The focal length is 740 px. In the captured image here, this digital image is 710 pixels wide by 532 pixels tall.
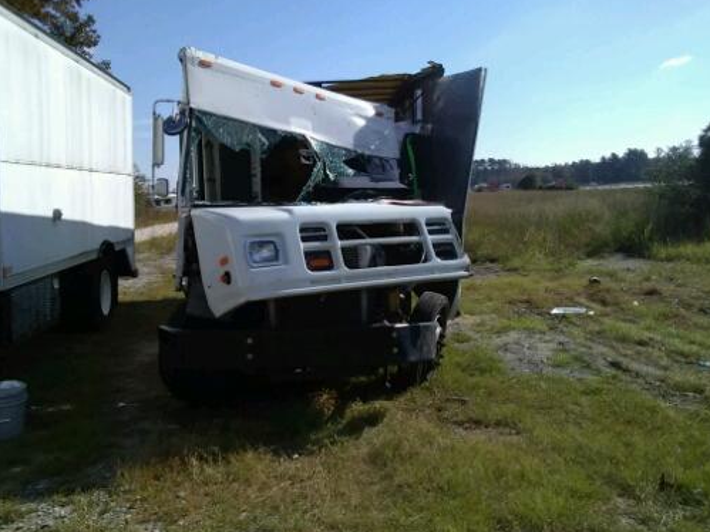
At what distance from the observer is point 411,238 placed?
536 cm

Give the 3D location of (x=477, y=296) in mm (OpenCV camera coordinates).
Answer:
(1788, 451, 10993)

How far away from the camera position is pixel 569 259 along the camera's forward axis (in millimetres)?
15967

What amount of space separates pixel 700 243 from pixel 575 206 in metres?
4.39

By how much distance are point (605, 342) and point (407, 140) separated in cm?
299

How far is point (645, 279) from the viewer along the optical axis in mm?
12655

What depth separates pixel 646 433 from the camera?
4967 millimetres

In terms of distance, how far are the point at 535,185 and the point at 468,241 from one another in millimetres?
38047

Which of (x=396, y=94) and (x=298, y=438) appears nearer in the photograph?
(x=298, y=438)

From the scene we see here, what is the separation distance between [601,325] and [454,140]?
2.75 metres

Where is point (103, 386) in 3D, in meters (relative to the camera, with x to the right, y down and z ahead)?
(-2.20, 1.05, 6.37)

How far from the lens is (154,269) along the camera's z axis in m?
15.4

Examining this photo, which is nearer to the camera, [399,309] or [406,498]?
[406,498]

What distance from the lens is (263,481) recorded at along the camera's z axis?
416 cm

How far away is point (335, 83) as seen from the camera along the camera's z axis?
9.06 meters

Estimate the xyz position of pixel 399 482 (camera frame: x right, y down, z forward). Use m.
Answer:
(0.24, 1.20, 4.11)

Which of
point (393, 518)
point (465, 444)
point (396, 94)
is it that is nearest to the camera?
point (393, 518)

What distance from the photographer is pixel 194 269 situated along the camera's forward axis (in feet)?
17.6

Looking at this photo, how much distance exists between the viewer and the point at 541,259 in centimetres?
1570

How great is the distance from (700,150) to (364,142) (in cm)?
1615

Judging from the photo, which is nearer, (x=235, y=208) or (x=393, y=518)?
(x=393, y=518)

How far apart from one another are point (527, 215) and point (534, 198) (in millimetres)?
7970

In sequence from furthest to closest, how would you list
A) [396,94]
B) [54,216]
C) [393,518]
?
[396,94]
[54,216]
[393,518]
